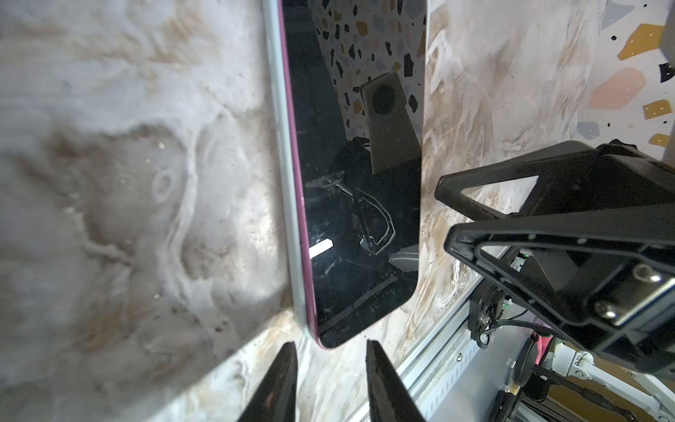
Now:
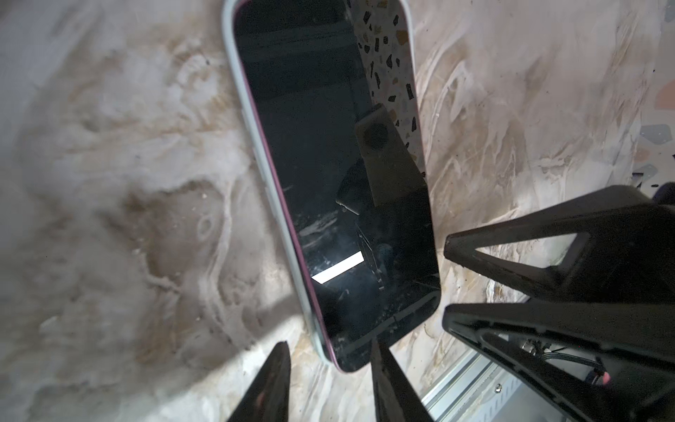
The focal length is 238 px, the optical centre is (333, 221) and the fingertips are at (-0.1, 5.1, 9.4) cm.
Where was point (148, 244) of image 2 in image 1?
[86, 202]
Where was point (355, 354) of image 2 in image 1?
[337, 329]
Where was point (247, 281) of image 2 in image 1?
[217, 252]
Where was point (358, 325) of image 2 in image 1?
[343, 299]
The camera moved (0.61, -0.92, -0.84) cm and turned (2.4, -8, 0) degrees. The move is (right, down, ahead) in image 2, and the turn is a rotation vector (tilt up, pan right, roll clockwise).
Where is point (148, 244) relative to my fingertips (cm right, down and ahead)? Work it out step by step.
Match in image 1: (86, 202)
Lens distortion: small
With the camera's turn undone = (86, 202) rotated by (-2.4, 8, 0) degrees = (147, 214)
Parallax in y = 214 - 244 = -30 px
Pixels from centre = 214 - 221 = -7 px
Depth = (focal length * move down - pixels from centre * move ahead) / parallax = (238 * (-0.92) - (-7) * (-0.84)) / (-30) = (-218.96 - 5.88) / (-30) = -224.84 / (-30) = 7.5 cm
Right of the camera = (x - centre x) * depth / focal length = (148 - 333) * 7.5 / 238 = -5.8 cm
Down from the camera = (y - centre y) * depth / focal length = (244 - 221) * 7.5 / 238 = 0.7 cm
From the fingertips = (right, down, depth) - fingertips = (-5.8, 0.7, 7.5) - (-0.1, 5.1, 9.4) = (-5.7, -4.4, -1.9) cm
Would the fingertips close on that exact spot? no
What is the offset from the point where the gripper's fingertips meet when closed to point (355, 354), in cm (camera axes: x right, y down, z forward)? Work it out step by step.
Match in image 1: (337, 329)
Lens distortion: small
With the camera's turn undone = (337, 329) rotated by (-2.4, 8, 0) degrees = (371, 343)
Parallax in x = 371 - 355 = 16 px
Pixels from centre = 371 - 333 = 38 px
Depth = (focal length * move right - pixels from centre * move ahead) / parallax = (238 * 0.61 - 38 * (-0.84)) / 16 = (145.18 - (-31.92)) / 16 = 177.1 / 16 = 11.1 cm
Right of the camera ~ 1.1 cm
Down from the camera ~ 5.8 cm
From the fingertips = (right, down, depth) - fingertips = (1.1, 5.8, 11.1) - (-0.1, 5.1, 9.4) = (1.2, 0.7, 1.7) cm
Would the fingertips close on that exact spot? maybe
